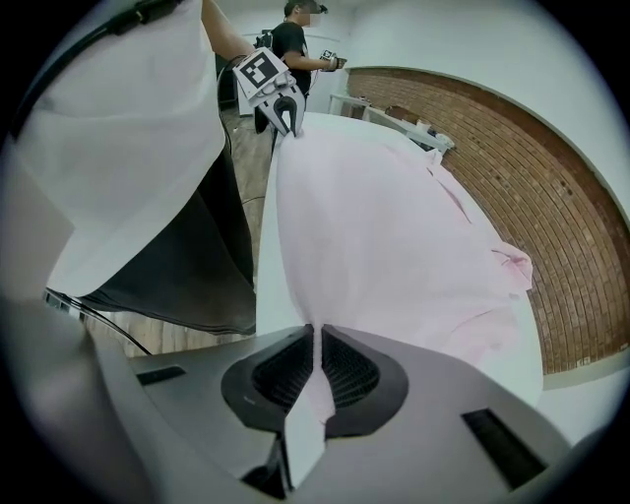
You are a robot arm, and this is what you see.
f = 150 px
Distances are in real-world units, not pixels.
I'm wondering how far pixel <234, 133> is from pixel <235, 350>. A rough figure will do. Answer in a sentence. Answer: My estimate is 3533 millimetres.
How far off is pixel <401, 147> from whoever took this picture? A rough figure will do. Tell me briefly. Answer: Approximately 415 millimetres.
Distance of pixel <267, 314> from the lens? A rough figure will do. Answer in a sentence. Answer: It's about 118 millimetres away.
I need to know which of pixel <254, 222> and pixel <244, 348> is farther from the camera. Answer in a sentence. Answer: That would be pixel <254, 222>.
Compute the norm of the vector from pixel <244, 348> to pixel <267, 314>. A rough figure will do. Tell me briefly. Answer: Best guess: 52 millimetres.
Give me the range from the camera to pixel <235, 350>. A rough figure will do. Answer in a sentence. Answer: It's roughly 64 millimetres from the lens.
